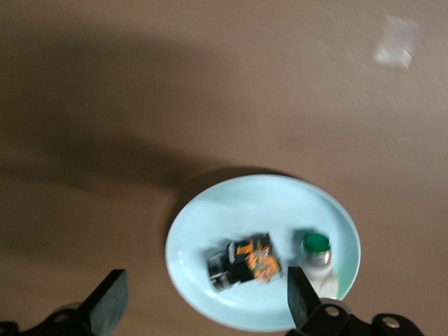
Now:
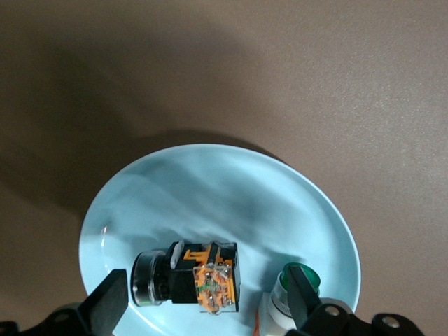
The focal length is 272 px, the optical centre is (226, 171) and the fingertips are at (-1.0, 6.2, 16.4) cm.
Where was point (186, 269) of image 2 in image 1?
[241, 260]
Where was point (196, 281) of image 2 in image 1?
[249, 266]
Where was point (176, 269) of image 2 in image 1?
[235, 262]
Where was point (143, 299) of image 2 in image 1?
[220, 287]
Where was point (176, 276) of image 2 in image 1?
[237, 265]
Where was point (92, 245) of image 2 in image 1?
[175, 263]
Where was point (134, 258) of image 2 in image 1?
[205, 263]
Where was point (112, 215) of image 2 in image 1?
[181, 240]
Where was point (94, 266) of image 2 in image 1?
[181, 276]
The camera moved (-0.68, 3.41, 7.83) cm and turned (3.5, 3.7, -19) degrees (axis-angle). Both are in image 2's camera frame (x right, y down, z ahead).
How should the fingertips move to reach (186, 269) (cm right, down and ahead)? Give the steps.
Same point in image 1: (241, 260)
Lens distortion: small
Without the rotation = (241, 260) rotated by (-3.5, -3.7, 19) degrees = (191, 276)
Disparity in y = 276 − 269 = 7 px, too small to triangulate
Depth ≈ 16.1 cm
Right of the camera = (x − centre x) × depth ÷ focal length = (186 − 226) × 16.1 ÷ 272 = -2.4 cm
Down from the camera = (y − centre y) × depth ÷ focal length = (269 − 171) × 16.1 ÷ 272 = 5.8 cm
From the fingertips = (right, down, depth) − fingertips = (-2.4, 5.8, 16.1) − (-1.0, 6.2, 16.4) = (-1.4, -0.4, -0.3) cm
Between the fingers? yes
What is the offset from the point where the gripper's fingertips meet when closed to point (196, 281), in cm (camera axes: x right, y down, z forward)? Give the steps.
Same point in image 1: (249, 266)
Lens distortion: small
Without the rotation = (249, 266) rotated by (-3.5, -3.7, 19) degrees = (196, 284)
Disparity in y = 284 − 281 = 3 px, too small to triangulate
Depth ≈ 16.2 cm
Right of the camera = (x − centre x) × depth ÷ focal length = (196 − 226) × 16.2 ÷ 272 = -1.8 cm
Down from the camera = (y − centre y) × depth ÷ focal length = (281 − 171) × 16.2 ÷ 272 = 6.6 cm
From the fingertips = (right, down, depth) − fingertips = (-1.8, 6.6, 16.2) − (-1.0, 6.2, 16.4) = (-0.8, 0.4, -0.2) cm
Between the fingers? yes
